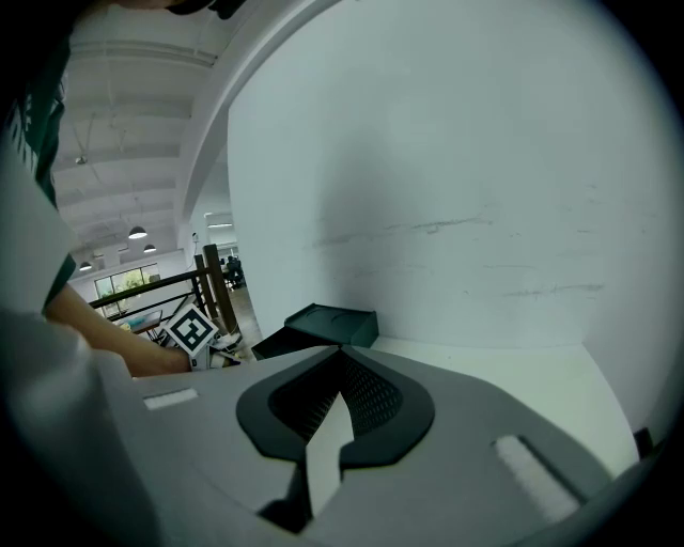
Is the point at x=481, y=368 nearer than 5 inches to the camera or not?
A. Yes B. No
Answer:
B. No
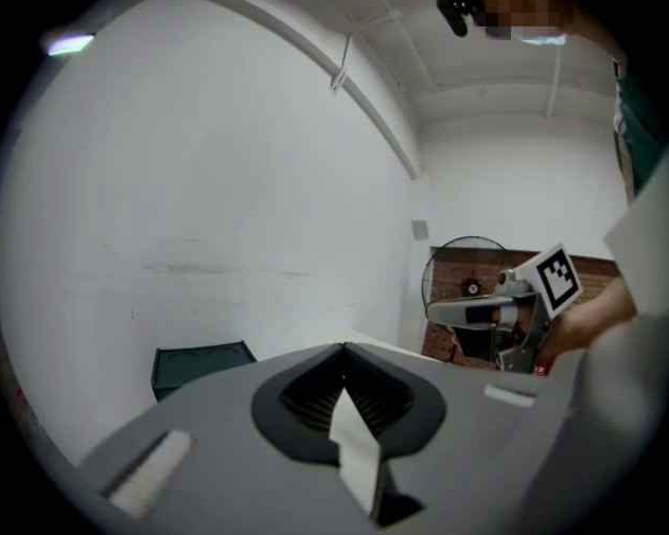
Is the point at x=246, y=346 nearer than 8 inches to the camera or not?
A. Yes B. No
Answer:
B. No
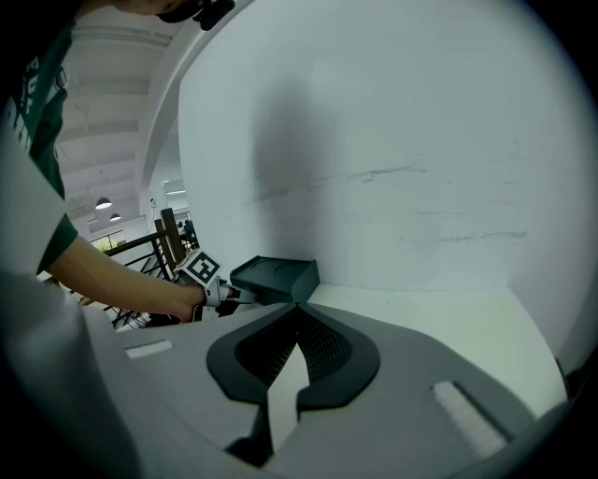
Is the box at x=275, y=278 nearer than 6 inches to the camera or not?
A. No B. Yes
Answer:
A. No
